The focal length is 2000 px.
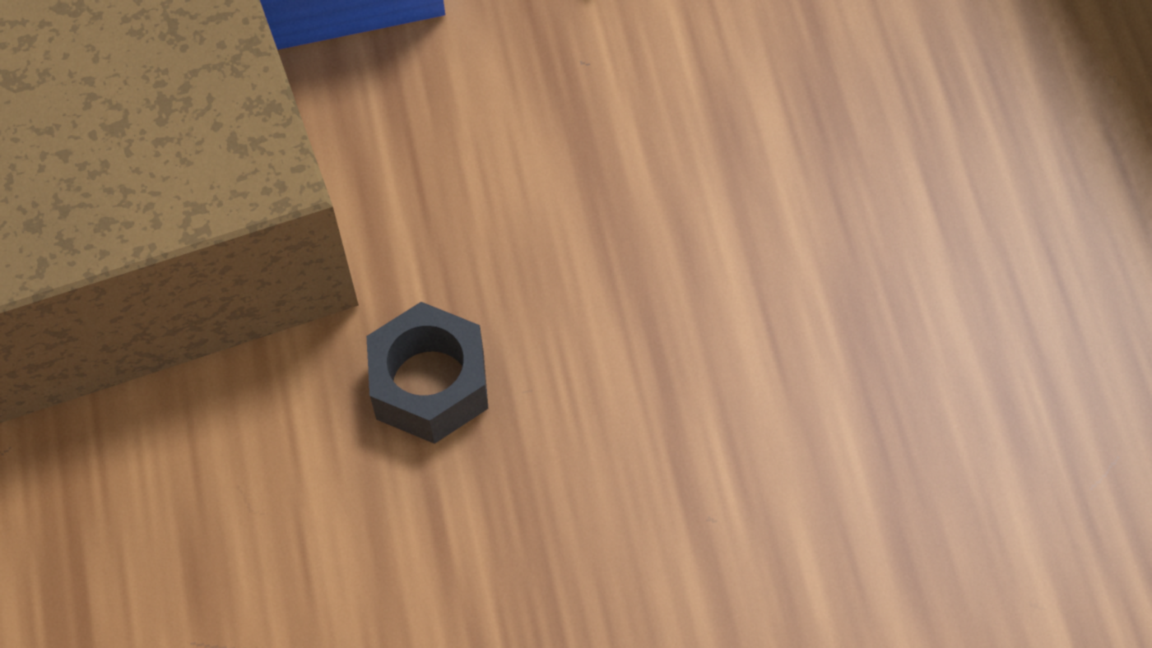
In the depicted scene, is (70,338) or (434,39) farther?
(434,39)

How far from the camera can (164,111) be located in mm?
327

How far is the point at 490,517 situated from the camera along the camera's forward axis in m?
0.333

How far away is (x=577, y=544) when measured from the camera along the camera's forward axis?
331mm

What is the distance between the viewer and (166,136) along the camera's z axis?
12.79 inches

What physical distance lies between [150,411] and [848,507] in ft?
0.393

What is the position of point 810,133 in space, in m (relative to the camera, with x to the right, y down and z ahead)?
(0.043, -0.035, 0.365)

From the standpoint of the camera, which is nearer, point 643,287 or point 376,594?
point 376,594

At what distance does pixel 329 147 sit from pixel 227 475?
66 millimetres

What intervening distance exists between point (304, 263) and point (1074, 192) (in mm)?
138

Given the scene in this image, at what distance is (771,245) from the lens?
0.355 metres

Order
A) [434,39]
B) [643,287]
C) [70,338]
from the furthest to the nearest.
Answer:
1. [434,39]
2. [643,287]
3. [70,338]

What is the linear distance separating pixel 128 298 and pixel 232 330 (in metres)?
0.025

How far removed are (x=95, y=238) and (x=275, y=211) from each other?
1.12 inches

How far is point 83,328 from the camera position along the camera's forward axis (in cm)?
32.5

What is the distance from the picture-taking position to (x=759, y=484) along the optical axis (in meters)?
0.335

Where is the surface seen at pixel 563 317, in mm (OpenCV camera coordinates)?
(-2, -1, 350)

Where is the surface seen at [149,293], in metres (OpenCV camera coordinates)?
(-0.069, -0.005, 0.322)

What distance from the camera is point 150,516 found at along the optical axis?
0.335 metres

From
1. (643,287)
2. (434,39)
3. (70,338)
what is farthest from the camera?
(434,39)

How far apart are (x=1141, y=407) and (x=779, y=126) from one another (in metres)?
0.082

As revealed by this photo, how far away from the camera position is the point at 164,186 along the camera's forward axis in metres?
0.321

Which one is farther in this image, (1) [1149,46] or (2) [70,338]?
(1) [1149,46]
